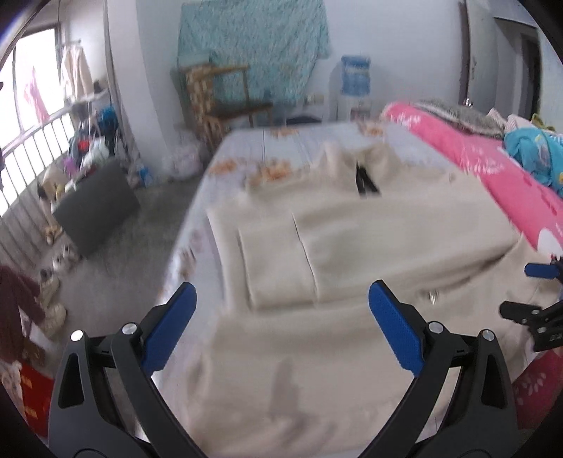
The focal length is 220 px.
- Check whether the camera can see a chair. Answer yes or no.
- yes
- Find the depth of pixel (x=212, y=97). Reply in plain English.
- Its depth is about 1.556 m.
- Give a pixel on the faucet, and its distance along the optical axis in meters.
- I can't find the faucet in this picture.
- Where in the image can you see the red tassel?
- I don't see a red tassel.
